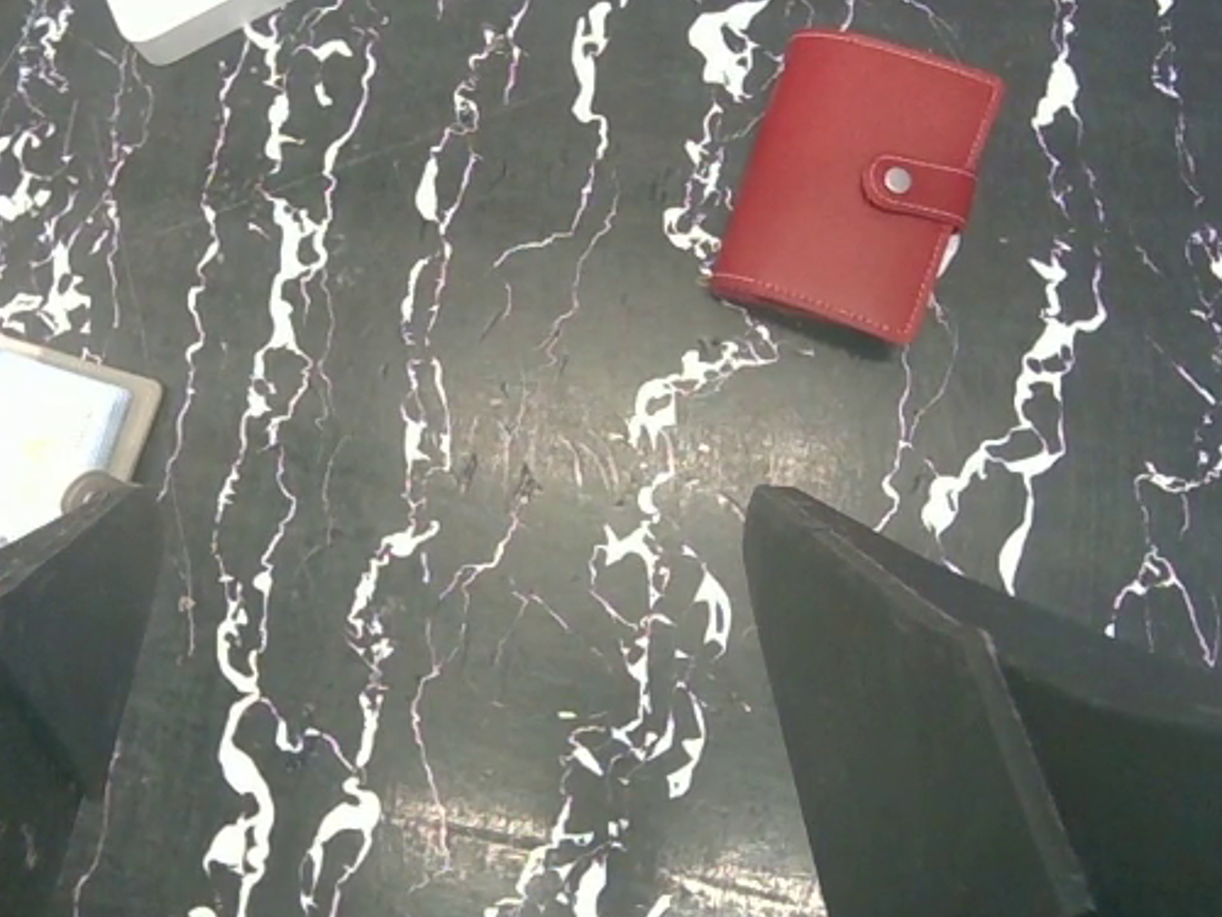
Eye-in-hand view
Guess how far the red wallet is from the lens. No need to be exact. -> Approximately 38 cm.
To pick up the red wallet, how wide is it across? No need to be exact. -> Approximately 8 cm.
